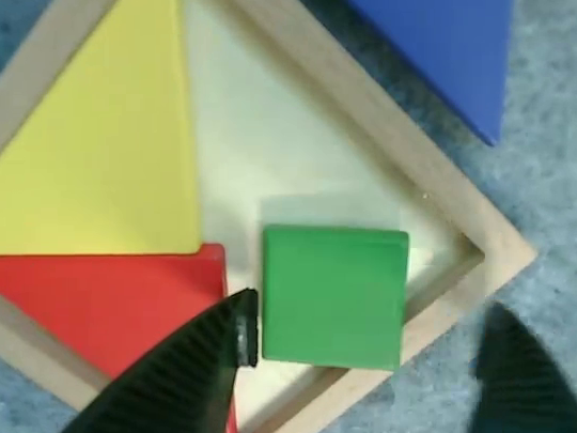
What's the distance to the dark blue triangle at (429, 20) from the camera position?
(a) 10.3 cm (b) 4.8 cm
a

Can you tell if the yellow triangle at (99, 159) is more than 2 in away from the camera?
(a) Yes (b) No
a

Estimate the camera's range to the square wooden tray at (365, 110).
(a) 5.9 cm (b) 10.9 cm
b

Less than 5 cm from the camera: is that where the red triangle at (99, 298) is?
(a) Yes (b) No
b

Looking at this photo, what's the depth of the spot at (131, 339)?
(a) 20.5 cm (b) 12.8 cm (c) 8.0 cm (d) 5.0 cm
b

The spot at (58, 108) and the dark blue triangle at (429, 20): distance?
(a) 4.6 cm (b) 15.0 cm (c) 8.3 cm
c

